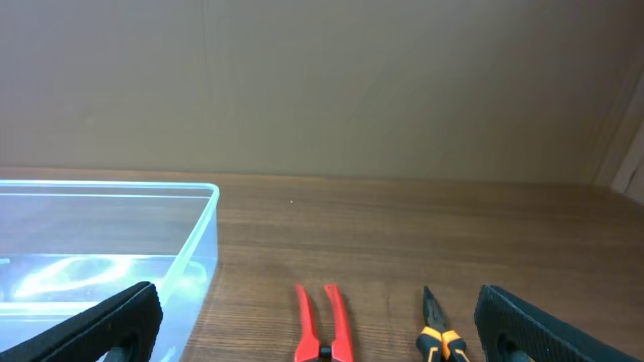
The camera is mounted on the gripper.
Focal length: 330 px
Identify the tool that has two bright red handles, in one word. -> Pliers
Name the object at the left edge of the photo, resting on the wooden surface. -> It is a clear plastic bin.
Give the lateral move that would center the gripper on the orange-and-black pliers near 441,333. -> Seen from the wrist camera, the orange-and-black pliers near 441,333 are offset from the fingertips by 4.3 inches to the right.
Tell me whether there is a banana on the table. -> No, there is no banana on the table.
what in-plane offset gets the end effector aligned with the red pliers near 342,327 in the wrist cam view -> The end effector points straight at the red pliers near 342,327 after shifting 0.8 inches to the right and 6.9 inches down.
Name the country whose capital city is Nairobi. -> Nairobi is the capital of Kenya.
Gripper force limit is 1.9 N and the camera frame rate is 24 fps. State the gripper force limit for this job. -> The gripper force limit is 1.9 N.
